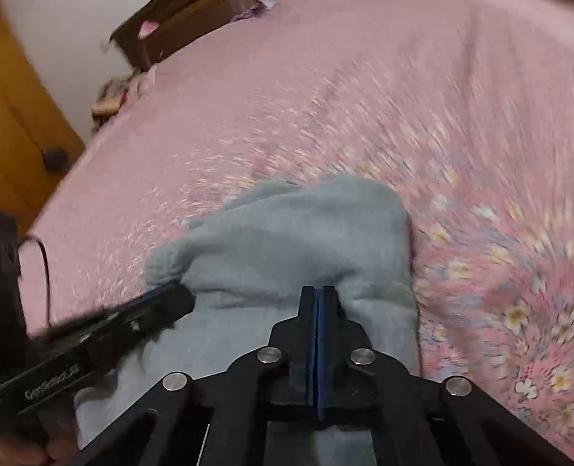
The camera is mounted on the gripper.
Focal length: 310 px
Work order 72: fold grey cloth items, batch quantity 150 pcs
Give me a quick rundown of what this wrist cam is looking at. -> A black gripper is in the foreground, over a bunched-up piece of plain grey-blue fabric. The fabric is on a pink cloth surface with a floral print. Something brown and blurry is visible in the upper left background.
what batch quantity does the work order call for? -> 150 pcs
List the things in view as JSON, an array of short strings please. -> ["black gripper", "grey-blue fabric", "pink floral cloth", "brown blurry background item"]
What's the depth of point (393, 178) in this frame? -> Around 170 millimeters
Less than 200 millimeters between the lens and point (256, 379)? -> Yes
what is distance of the point at pixel (301, 232) to the camera -> Around 146 millimeters
How far away does point (444, 425) sit from the point where this was shot? -> Around 57 millimeters
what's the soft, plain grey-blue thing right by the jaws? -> It's a crumpled piece of cloth, possibly a garment.
